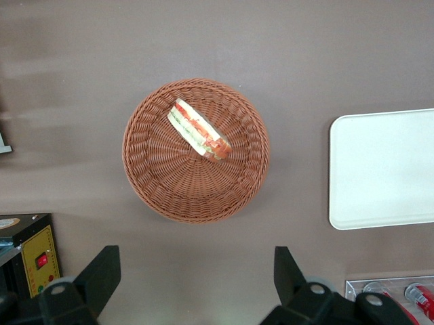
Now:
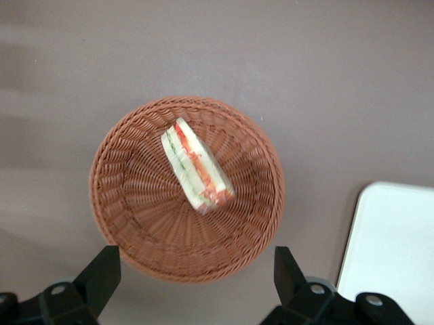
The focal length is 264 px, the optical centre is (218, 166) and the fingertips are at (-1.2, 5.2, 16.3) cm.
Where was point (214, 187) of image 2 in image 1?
[212, 138]
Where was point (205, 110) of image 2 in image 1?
[195, 87]
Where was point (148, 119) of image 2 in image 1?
[155, 104]
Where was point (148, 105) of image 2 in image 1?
[153, 93]
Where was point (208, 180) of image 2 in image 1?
[206, 134]
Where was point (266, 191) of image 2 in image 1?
[254, 140]
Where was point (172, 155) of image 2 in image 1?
[178, 125]
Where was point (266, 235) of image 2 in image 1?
[261, 172]
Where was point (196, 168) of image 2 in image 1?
[197, 129]
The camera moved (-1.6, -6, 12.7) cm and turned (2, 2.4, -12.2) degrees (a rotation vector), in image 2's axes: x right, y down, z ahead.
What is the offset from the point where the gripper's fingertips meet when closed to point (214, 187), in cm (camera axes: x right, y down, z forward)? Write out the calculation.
Match in image 1: (212, 138)
Lens distortion: small
Without the rotation = (212, 138) rotated by (-2, -2.4, 12.2) degrees = (206, 145)
Parallax in y = 145 − 187 = -42 px
Pixels from centre = 145 − 166 = -21 px
Depth = (focal length × move down − pixels from centre × move ahead) ÷ parallax = (264 × (-6) − (-21) × 12.7) ÷ (-42) = (-1584 − (-266.7)) ÷ (-42) = -1317.3 ÷ (-42) = 31.4 cm
Right of the camera = (x − centre x) × depth ÷ focal length = (214 − 218) × 31.4 ÷ 264 = -0.5 cm
Down from the camera = (y − centre y) × depth ÷ focal length = (187 − 166) × 31.4 ÷ 264 = 2.5 cm
Offset = (right, down, depth) − fingertips = (-0.5, 2.5, 31.4) − (-1.2, 5.2, 16.3) = (0.7, -2.7, 15.1) cm
Between the fingers? no
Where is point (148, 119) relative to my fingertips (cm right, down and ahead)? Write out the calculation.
Match in image 1: (155, 104)
Lens distortion: small
Without the rotation = (155, 104) rotated by (-2, -2.4, 12.2) degrees = (158, 100)
Parallax in y = 100 − 119 = -19 px
Pixels from centre = 100 − 166 = -66 px
Depth = (focal length × move down − pixels from centre × move ahead) ÷ parallax = (264 × (-6) − (-66) × 12.7) ÷ (-19) = (-1584 − (-838.2)) ÷ (-19) = -745.8 ÷ (-19) = 39.3 cm
Right of the camera = (x − centre x) × depth ÷ focal length = (148 − 218) × 39.3 ÷ 264 = -10.4 cm
Down from the camera = (y − centre y) × depth ÷ focal length = (119 − 166) × 39.3 ÷ 264 = -7.0 cm
Offset = (right, down, depth) − fingertips = (-10.4, -7.0, 39.3) − (-1.2, 5.2, 16.3) = (-9.2, -12.2, 23.0) cm
Between the fingers? no
